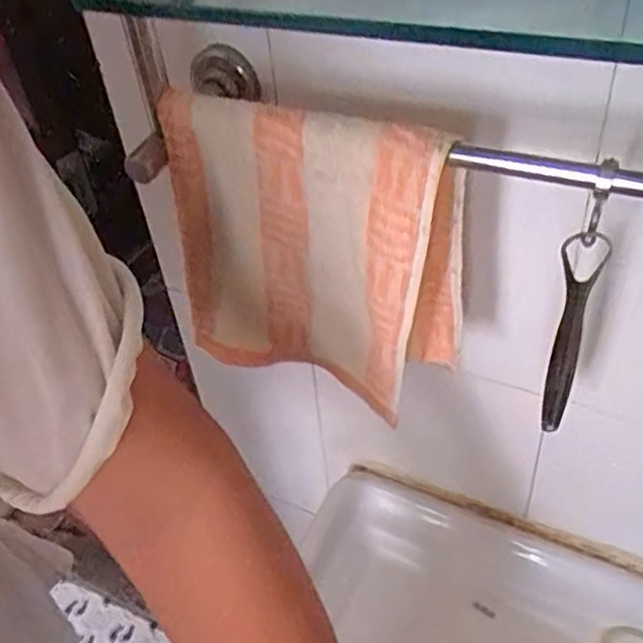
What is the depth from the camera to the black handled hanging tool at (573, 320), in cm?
35.8
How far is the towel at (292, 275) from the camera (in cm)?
41.4
